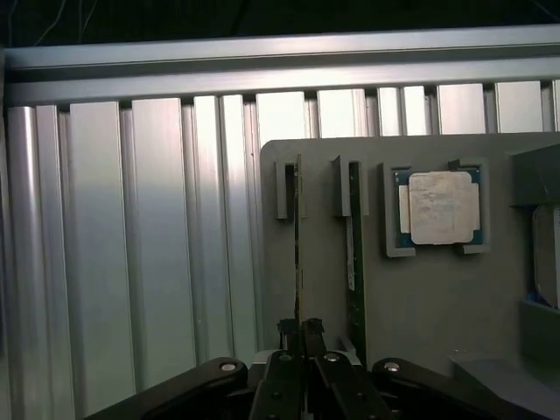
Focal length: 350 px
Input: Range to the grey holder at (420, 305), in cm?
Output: 21.6 cm
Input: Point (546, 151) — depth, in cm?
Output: 19.2 cm
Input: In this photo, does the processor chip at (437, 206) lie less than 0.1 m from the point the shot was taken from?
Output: nope
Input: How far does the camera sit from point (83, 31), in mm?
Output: 1062 mm
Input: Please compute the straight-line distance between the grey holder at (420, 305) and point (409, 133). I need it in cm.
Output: 11.1 cm
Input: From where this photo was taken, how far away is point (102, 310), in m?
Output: 0.218 m
